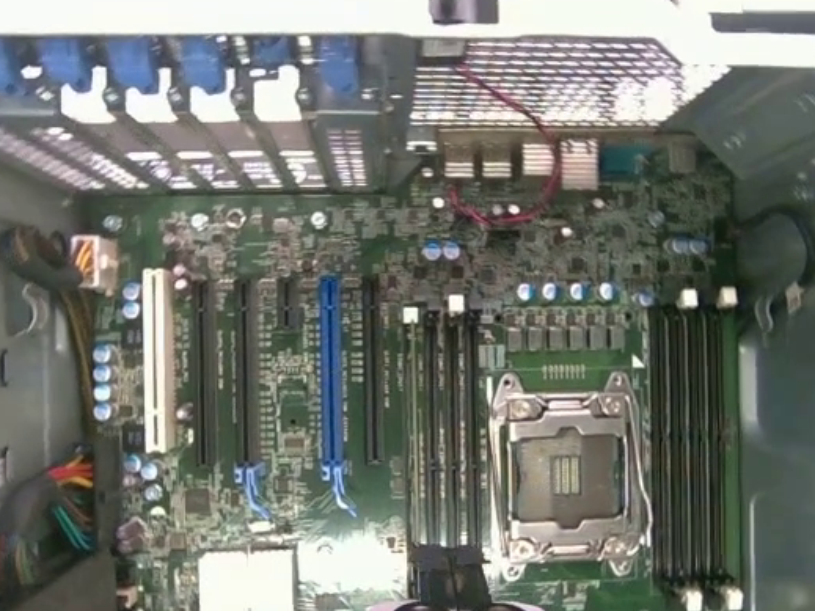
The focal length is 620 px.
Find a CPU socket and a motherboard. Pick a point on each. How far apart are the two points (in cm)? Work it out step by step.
CPU socket: at (570, 500), depth ≈ 30.8 cm
Motherboard: at (347, 382), depth ≈ 30.7 cm
Difference across the image ≈ 12.6 cm
Depth difference = 30.8 − 30.7 = 0.1 cm
Straight-line distance = √(difference across the image² + depth difference²) = √(12.6² + 0.1²) = 12.6 cm
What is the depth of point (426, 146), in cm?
28.3
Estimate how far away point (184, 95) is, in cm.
19.7
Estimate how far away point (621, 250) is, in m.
0.314
